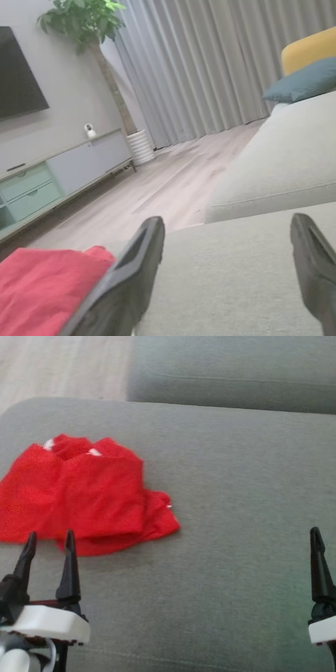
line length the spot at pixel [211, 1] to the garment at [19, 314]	12.7 ft
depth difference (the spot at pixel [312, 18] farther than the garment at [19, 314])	9.3 ft
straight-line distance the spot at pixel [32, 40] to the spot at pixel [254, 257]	11.2 ft
